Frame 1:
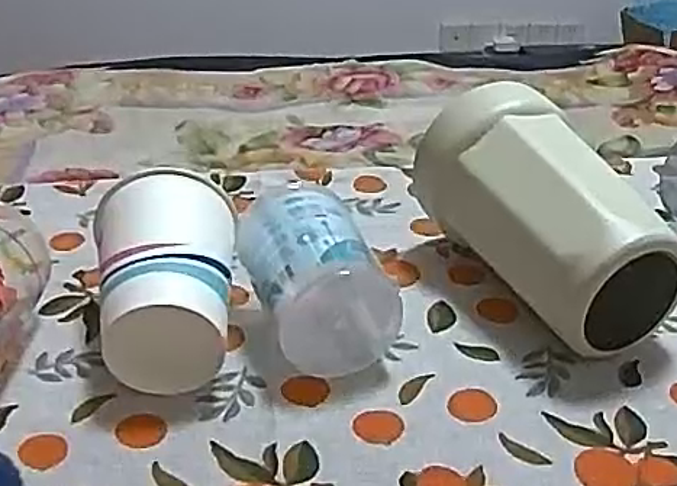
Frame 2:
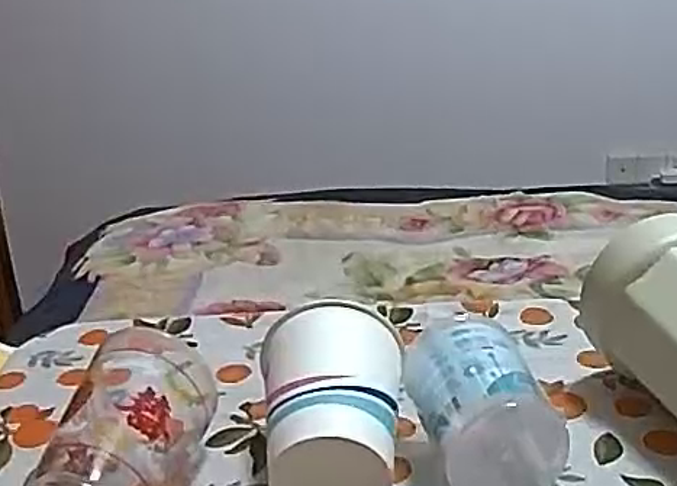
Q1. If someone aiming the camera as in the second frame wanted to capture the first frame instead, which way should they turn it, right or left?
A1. Right.

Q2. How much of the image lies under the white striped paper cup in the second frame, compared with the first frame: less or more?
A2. Less.

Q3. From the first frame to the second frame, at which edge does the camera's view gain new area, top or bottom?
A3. Top.

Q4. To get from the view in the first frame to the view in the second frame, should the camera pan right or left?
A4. Left.

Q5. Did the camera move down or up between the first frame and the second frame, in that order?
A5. Up.

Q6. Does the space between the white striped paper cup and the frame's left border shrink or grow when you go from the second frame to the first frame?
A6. Shrink.

